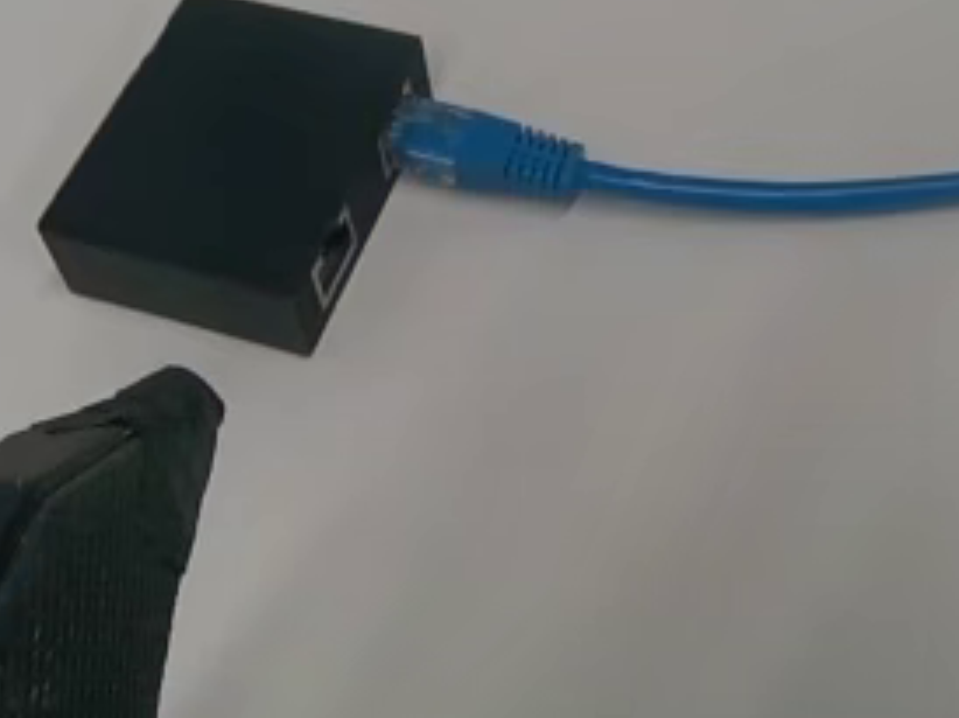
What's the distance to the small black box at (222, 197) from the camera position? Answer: 8.2 inches
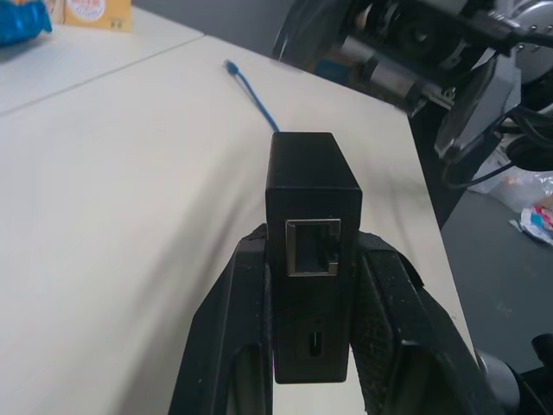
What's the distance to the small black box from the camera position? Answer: 2.8 inches
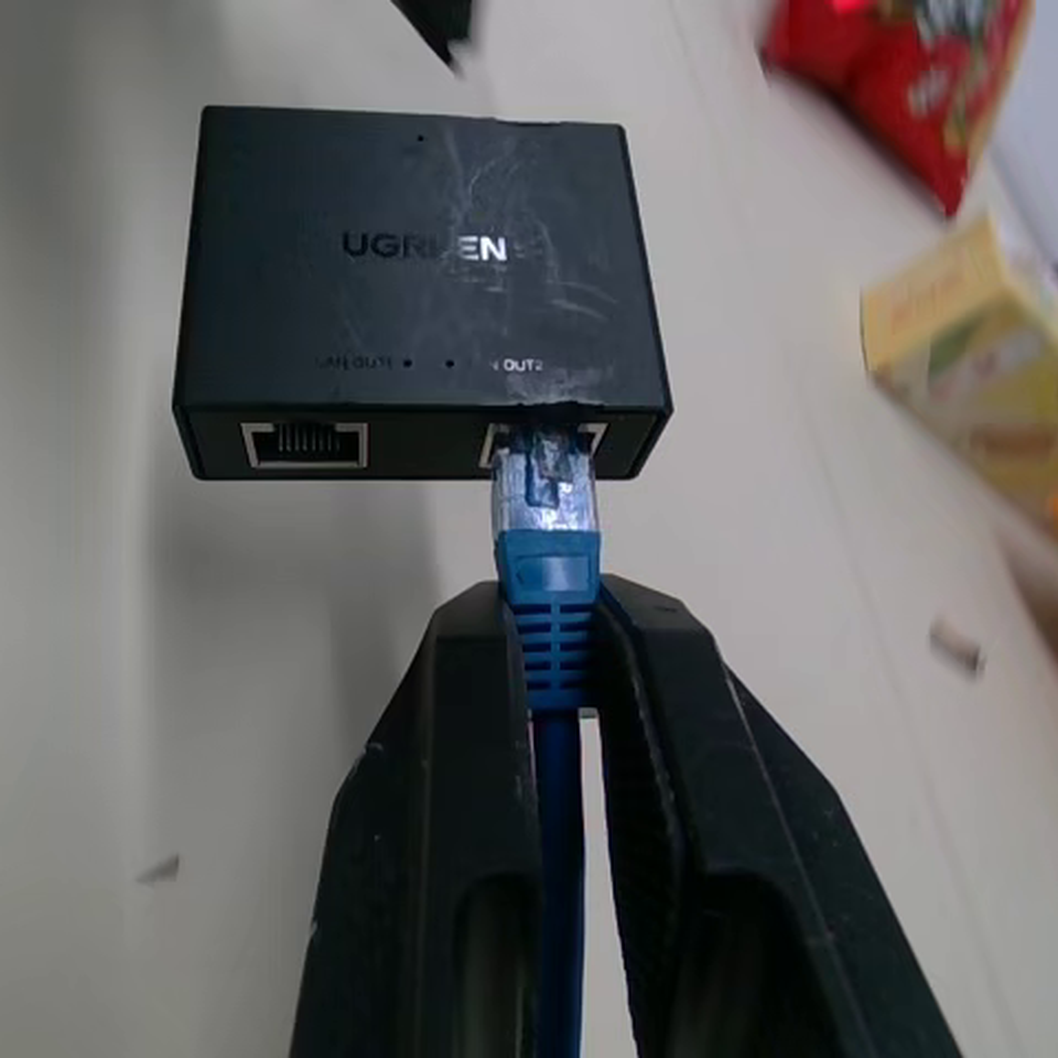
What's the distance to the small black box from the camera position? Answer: 4.1 inches
